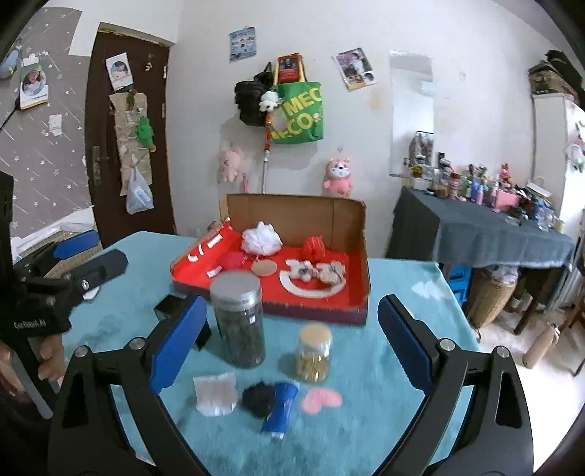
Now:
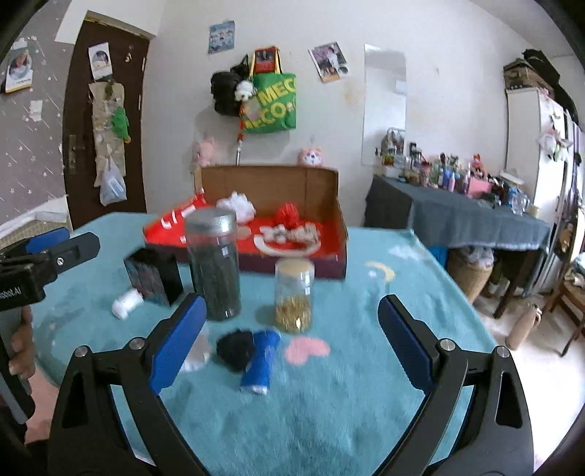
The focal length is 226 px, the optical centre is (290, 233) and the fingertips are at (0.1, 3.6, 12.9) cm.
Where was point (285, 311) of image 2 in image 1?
[304, 368]
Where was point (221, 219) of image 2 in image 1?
[248, 295]
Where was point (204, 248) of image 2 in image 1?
[231, 317]
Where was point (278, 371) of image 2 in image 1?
[294, 419]
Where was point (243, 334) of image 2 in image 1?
[266, 388]
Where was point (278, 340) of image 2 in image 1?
[296, 392]
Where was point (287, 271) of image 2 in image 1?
[309, 341]
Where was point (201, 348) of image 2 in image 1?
[228, 394]
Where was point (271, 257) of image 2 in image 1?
[295, 306]
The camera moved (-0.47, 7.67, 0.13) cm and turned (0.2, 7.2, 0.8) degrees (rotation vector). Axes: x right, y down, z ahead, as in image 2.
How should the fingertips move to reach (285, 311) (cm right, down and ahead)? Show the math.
In image 1: (304, 368)
Lens distortion: too large to triangulate
Depth ≈ 23.1 cm
Right of the camera ≈ -0.6 cm
Down from the camera ≈ 8.3 cm
From the fingertips = (right, down, depth) − fingertips = (-0.6, 8.3, 23.1) − (0.1, 3.6, 12.9) = (-0.7, 4.7, 10.2) cm
Is that point where the fingertips would close? no
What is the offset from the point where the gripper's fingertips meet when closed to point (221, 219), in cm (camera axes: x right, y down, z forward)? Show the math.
In image 1: (248, 295)
Lens distortion: small
With the camera's turn undone = (248, 295) rotated by (-0.2, -7.2, -0.8) degrees = (219, 299)
Parallax in y = 299 − 219 = 80 px
Pixels from centre = 299 − 233 = 66 px
Depth = (focal length × move down − pixels from centre × move ahead) / parallax = (226 × 7.67 − 66 × 0.13) / 80 = (1733.42 − 8.58) / 80 = 1724.84 / 80 = 21.6 cm
Right of the camera ≈ -6.9 cm
Down from the camera ≈ -1.4 cm
From the fingertips = (right, down, depth) − fingertips = (-6.9, -1.4, 21.6) − (0.1, 3.6, 12.9) = (-7.0, -5.0, 8.7) cm
Is that point where the fingertips would close? no
